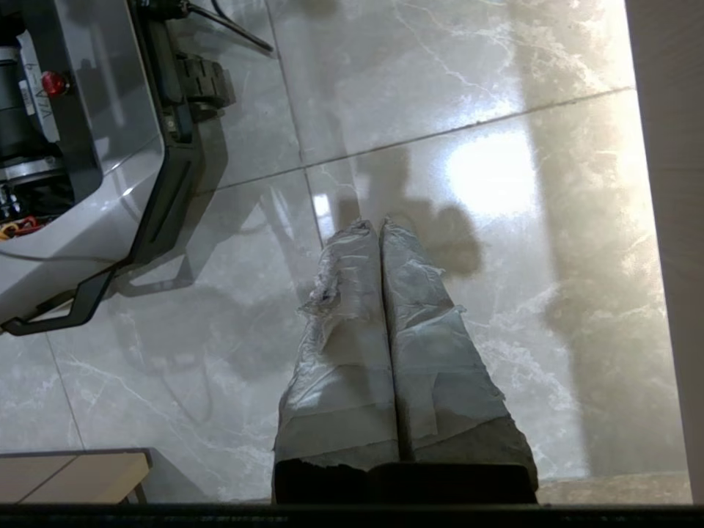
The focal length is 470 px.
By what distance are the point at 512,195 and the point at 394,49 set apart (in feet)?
0.911

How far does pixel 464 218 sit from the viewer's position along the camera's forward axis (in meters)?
0.729

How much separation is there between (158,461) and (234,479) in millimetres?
164

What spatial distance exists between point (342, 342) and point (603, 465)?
33.46 inches

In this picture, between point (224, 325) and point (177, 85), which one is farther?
point (224, 325)

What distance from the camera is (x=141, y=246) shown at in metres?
0.604

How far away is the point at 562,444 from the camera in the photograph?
2.510 ft

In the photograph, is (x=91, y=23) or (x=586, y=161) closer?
(x=91, y=23)

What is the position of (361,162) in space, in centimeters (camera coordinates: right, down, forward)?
(1.4, -15.8, 74.0)

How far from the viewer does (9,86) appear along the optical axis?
578 millimetres

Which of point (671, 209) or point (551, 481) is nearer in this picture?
point (671, 209)

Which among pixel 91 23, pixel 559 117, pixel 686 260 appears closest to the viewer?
pixel 686 260

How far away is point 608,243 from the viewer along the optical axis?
0.699 metres

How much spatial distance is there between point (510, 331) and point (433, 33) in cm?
46.2

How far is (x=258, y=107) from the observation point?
0.754 meters

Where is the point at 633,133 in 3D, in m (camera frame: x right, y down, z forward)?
(0.390, -0.182, 0.668)

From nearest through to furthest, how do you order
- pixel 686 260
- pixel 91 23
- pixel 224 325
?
pixel 686 260
pixel 91 23
pixel 224 325

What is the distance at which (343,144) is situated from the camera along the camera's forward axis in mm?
740

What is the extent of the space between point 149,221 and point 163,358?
1.294 feet

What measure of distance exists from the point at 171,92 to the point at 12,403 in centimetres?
81.9

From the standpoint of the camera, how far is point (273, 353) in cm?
83.0

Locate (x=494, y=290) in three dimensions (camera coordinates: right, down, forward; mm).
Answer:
(219, 41, 740)

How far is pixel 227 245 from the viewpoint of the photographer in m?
0.807
